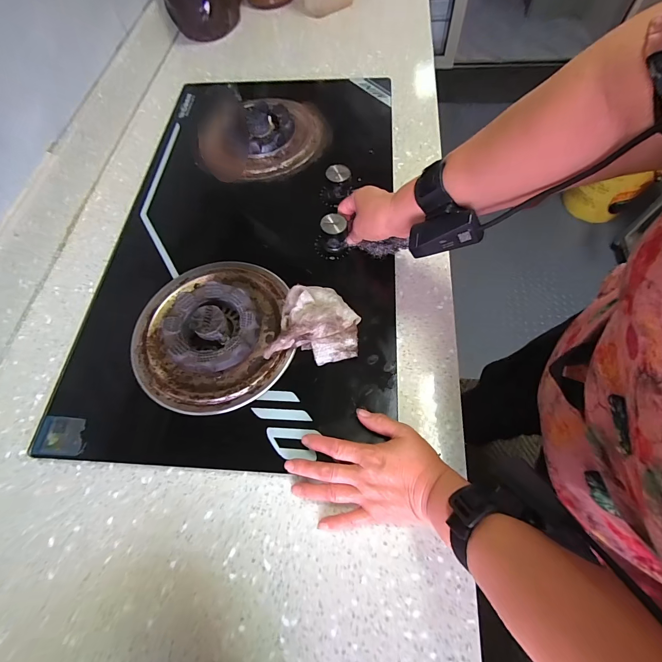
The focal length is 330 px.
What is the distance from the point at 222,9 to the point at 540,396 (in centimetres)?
109.1

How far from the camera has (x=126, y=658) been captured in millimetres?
309

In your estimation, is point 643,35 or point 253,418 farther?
point 253,418

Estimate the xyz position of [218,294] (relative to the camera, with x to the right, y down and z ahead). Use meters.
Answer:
(-0.152, -0.048, 0.454)

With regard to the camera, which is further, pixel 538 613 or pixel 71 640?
pixel 71 640

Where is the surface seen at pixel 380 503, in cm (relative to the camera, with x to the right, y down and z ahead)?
(5.0, 17.4, 32.8)

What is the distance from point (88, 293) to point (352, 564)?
52.0 cm

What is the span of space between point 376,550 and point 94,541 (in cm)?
30.6

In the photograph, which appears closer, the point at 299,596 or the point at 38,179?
the point at 299,596

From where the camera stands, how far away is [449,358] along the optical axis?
1.400ft

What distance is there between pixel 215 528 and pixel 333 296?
0.978 ft

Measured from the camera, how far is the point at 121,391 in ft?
1.42

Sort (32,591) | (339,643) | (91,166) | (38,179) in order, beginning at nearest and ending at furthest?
(339,643), (32,591), (38,179), (91,166)

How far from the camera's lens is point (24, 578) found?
0.34m

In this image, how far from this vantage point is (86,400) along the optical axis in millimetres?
425

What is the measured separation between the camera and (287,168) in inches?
23.27

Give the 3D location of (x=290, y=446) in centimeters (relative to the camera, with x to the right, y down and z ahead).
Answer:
(-4.6, 13.4, 37.9)

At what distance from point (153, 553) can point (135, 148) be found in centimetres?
70.5

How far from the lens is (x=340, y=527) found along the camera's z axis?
33.5 centimetres

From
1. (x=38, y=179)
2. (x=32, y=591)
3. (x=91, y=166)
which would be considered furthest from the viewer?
(x=91, y=166)

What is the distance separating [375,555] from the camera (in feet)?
1.09

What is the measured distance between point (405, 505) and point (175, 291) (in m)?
0.40

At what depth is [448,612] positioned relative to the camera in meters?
0.31
